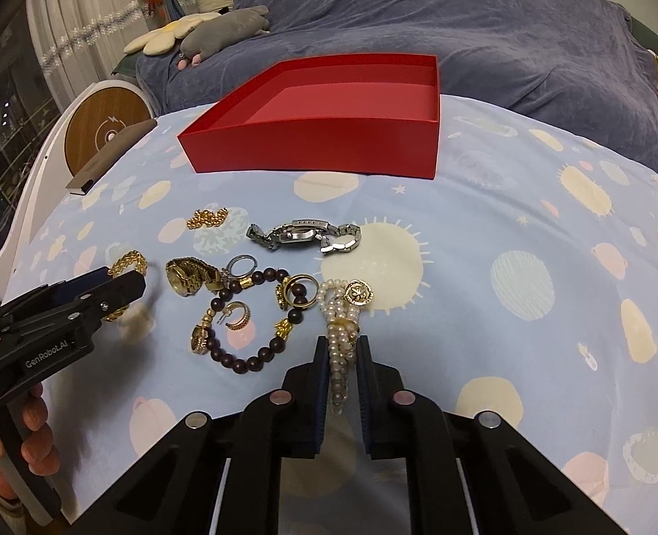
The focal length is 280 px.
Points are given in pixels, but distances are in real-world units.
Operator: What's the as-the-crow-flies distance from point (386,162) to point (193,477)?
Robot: ~21.2 cm
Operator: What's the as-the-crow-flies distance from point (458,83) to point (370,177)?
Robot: ~61.2 cm
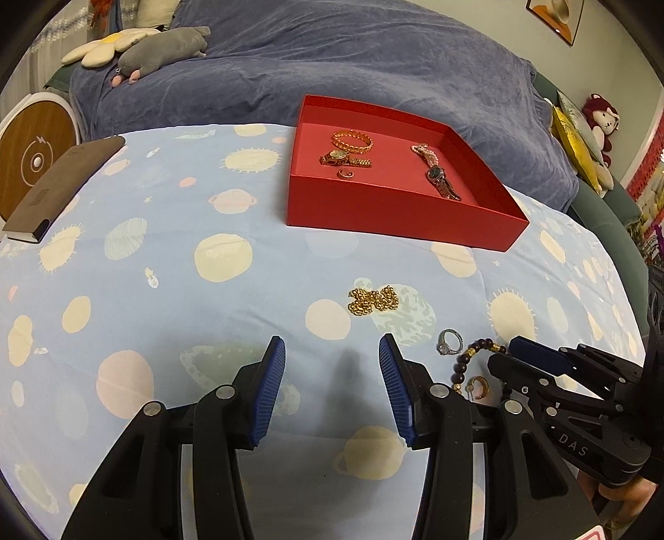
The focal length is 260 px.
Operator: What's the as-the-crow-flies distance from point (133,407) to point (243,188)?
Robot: ~20.5 cm
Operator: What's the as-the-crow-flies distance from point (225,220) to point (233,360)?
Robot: ~11.7 cm
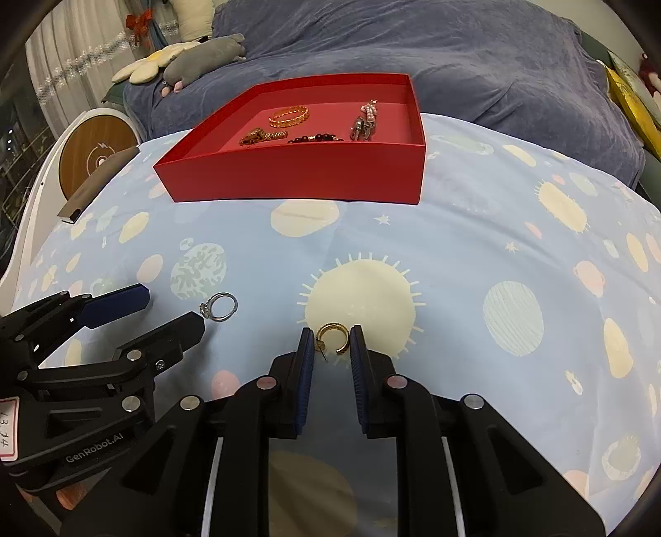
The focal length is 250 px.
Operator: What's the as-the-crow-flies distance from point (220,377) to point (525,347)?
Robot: ~17.1 cm
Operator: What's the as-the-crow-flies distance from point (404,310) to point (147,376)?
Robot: ~12.8 cm
